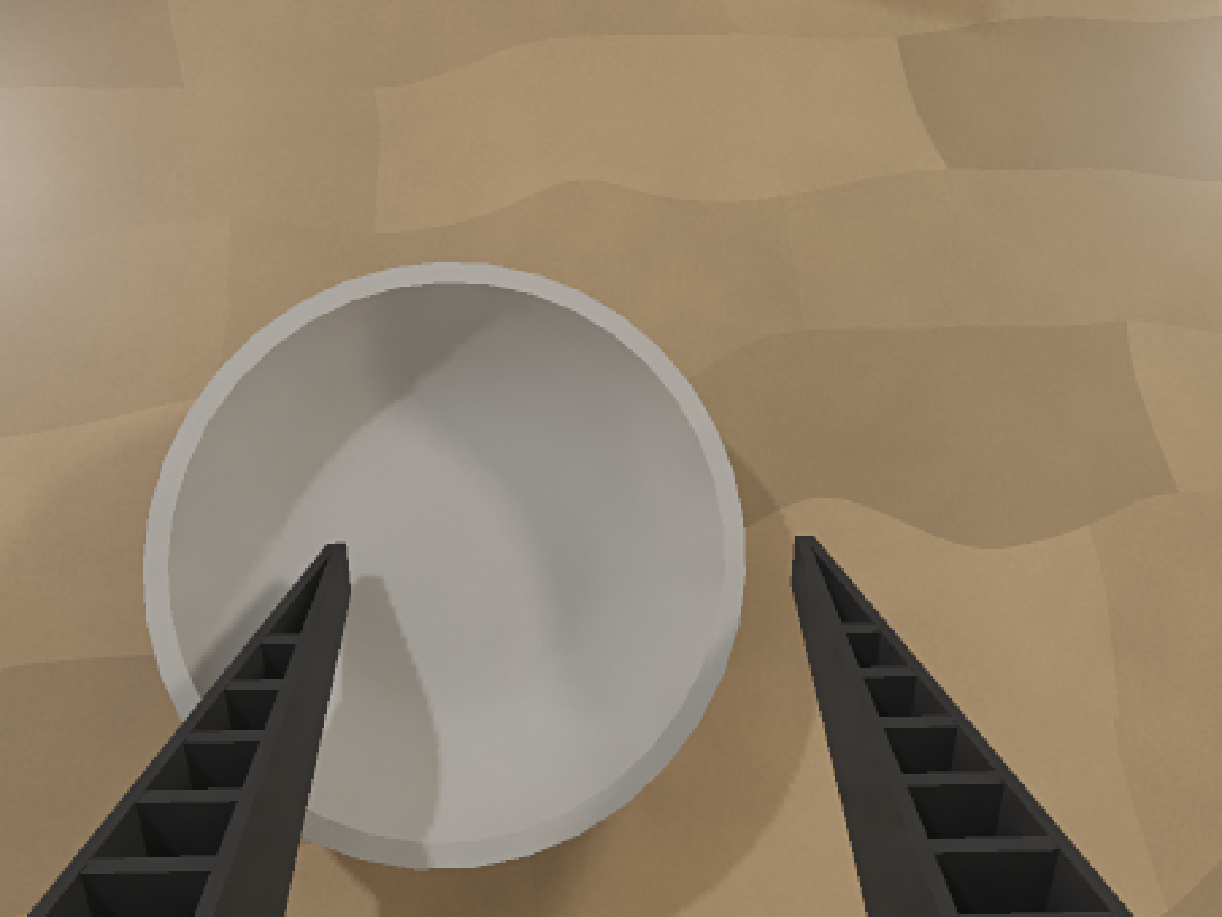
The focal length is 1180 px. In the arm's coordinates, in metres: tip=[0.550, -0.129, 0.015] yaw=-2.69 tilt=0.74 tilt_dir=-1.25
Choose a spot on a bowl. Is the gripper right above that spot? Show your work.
Bowl: pixel (469, 550)
Going straight down, the gripper lands at: (565, 568)
Gap right in the image ≈ -0.014 m
Gap up in the image ≈ 0.003 m
Image right, in the arm's axes = (cos(yaw), sin(yaw)) = (cos(-2.69), sin(-2.69)) = (-0.900, -0.436)
Image up, in the arm's axes = (-sin(yaw), cos(yaw)) = (0.436, -0.900)
Move = gap right × image right + gap up × image up = -0.014 × (-0.900, -0.436) + 0.003 × (0.436, -0.900) = (0.014, 0.003) m
Target = tip + move = (0.550, -0.129) + (0.014, 0.003) = (0.564, -0.126) m
Length of the move = √(0.014² + 0.003²) = 0.014 m
Lined up (within 0.02 m)? 0.014 < 0.02, so yes
